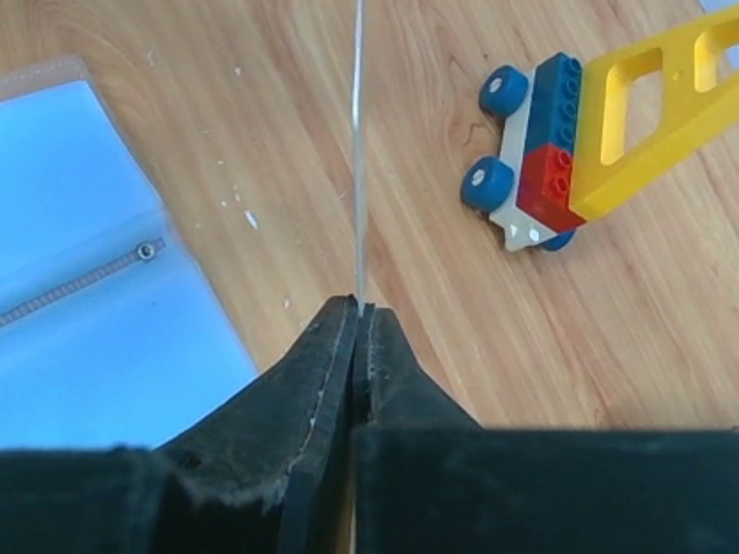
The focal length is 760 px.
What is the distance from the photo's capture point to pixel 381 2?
400mm

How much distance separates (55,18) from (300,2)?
12.0cm

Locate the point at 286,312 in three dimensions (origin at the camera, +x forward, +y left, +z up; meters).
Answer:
(0.317, 0.034, -0.014)

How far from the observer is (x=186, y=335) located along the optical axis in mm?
282

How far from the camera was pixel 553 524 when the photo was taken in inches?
1.27

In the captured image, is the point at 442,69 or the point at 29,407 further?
the point at 442,69

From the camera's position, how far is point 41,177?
0.866ft

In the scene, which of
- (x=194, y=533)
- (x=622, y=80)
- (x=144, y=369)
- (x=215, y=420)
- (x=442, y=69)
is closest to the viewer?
(x=194, y=533)

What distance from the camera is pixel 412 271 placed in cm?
36.1

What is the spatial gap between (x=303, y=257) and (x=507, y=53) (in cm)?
20.8

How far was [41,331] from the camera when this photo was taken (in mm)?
254

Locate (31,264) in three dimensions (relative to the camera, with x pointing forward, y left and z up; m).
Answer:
(0.257, 0.113, 0.004)

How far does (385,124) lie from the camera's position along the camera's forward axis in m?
0.377

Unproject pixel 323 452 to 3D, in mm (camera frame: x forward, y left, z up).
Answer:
(82, 5, -18)

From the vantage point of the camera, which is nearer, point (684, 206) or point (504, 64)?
point (504, 64)

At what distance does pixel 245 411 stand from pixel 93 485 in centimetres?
6.0

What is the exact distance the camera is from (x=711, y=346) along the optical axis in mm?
487

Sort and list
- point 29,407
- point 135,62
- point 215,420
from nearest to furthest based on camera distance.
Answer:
point 215,420 → point 29,407 → point 135,62

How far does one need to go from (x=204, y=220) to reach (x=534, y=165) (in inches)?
6.53

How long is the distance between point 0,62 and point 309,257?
14.0cm

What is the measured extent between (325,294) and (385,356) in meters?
0.217

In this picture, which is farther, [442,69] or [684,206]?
[684,206]

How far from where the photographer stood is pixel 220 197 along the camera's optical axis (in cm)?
31.3
